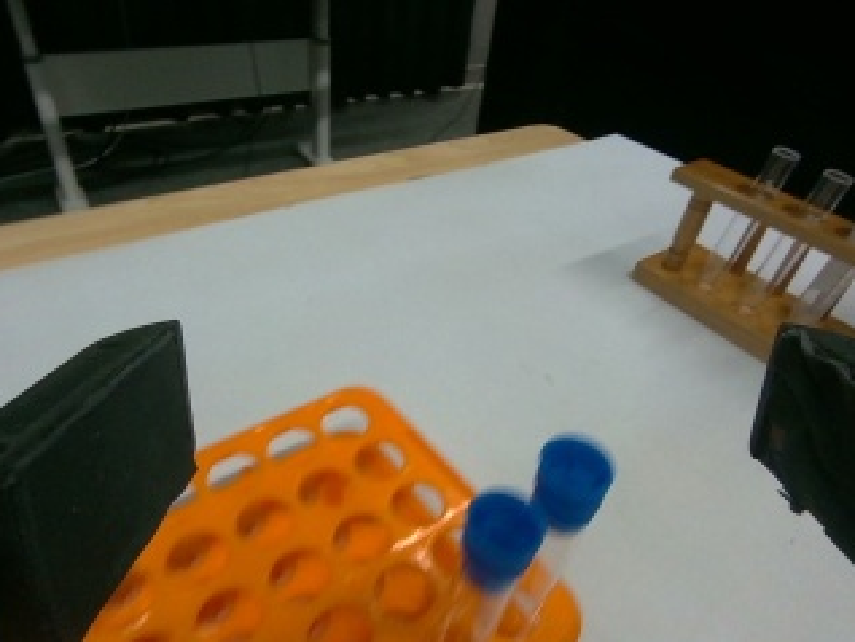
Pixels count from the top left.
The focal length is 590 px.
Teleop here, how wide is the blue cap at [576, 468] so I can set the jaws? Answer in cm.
The blue cap at [576, 468] is roughly 1.5 centimeters across.

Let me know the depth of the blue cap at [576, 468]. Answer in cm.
From the viewpoint of this photo, the blue cap at [576, 468] is 12.8 centimeters away.

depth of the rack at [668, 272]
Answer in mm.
The rack at [668, 272] sits 400 millimeters from the camera.

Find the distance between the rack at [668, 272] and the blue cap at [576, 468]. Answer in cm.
A straight line from the rack at [668, 272] to the blue cap at [576, 468] would be 31.2 centimeters long.

